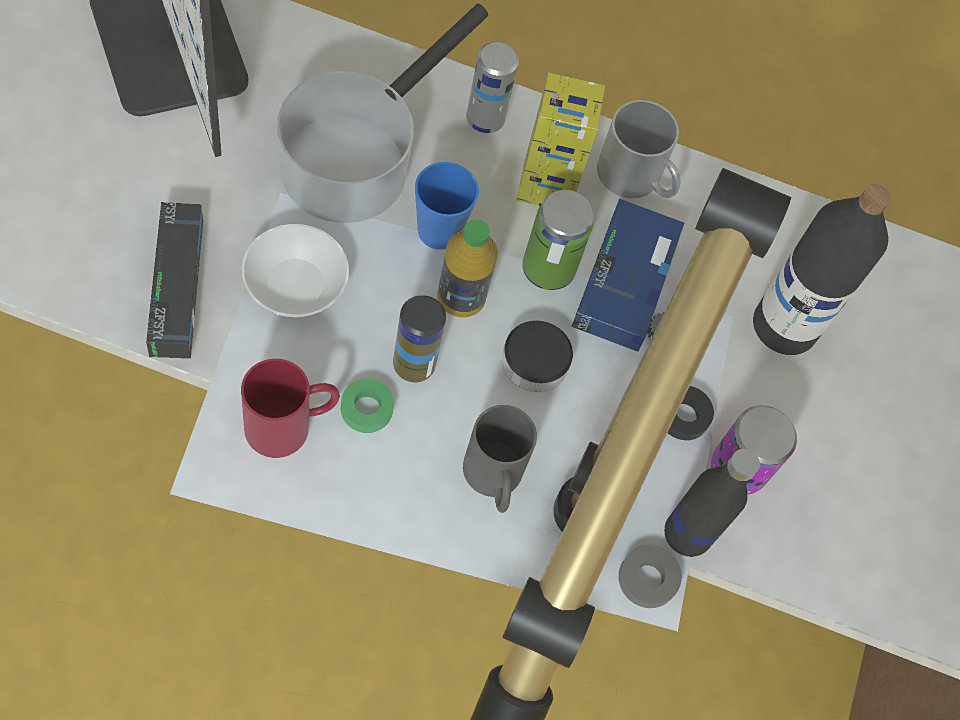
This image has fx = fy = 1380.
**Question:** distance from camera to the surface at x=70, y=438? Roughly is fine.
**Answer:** around 2.2m

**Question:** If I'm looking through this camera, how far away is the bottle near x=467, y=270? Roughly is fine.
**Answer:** around 1.6m

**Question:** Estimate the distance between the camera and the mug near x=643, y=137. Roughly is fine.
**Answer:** around 1.9m

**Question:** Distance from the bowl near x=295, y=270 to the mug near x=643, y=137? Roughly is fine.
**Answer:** around 0.5m

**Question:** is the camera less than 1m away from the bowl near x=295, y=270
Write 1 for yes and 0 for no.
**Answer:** 0

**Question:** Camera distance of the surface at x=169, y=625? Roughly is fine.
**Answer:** around 2.1m

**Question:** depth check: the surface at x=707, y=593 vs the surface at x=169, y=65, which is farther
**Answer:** the surface at x=707, y=593

